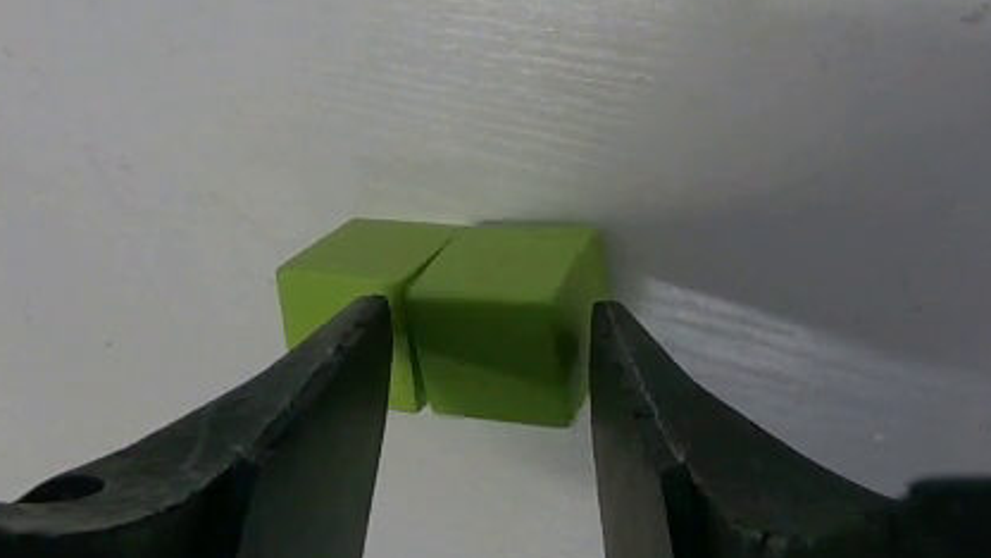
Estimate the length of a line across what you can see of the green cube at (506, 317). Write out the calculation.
Actual size ≈ 3.3 cm
Edges: (501, 418), (512, 225)
Apparent size = √((512 - 501)² + (418 - 225)²) = 193 px
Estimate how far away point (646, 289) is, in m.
0.16
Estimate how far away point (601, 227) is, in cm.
16.1
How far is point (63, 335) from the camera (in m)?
0.22
